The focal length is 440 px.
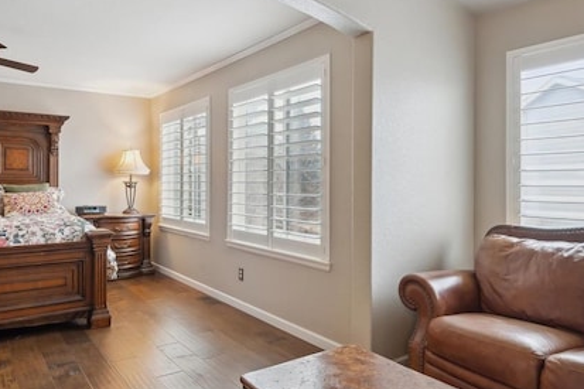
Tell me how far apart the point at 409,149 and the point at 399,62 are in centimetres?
55

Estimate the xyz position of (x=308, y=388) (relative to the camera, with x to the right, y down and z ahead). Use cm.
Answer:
(6, 71, 166)

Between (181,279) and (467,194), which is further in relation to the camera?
(181,279)

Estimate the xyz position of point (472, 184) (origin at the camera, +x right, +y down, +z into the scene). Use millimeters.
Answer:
(1371, -79, 3396)

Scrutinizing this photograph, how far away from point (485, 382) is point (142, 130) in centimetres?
547

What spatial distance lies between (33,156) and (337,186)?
4.23 metres

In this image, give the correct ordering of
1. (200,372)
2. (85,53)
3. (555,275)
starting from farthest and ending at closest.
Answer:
(85,53)
(200,372)
(555,275)

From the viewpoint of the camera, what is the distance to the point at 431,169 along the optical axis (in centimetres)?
306

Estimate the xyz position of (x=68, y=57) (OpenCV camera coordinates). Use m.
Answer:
(-2.26, -1.39, 4.34)

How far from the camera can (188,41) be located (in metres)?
3.90

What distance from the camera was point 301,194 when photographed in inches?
141

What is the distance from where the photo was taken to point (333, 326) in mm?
3314

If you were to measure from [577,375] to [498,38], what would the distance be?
233 centimetres

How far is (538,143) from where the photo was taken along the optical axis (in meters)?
3.01

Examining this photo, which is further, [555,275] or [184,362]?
[184,362]

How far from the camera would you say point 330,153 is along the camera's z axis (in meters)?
3.35

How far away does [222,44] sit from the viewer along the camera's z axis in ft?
13.1

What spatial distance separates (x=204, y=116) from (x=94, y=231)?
1.81m

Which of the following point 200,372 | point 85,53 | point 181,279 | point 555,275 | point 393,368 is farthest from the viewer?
point 181,279

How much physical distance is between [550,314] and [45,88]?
19.4 feet

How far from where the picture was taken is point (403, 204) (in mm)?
2870

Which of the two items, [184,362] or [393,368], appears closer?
[393,368]

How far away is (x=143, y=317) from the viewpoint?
406cm
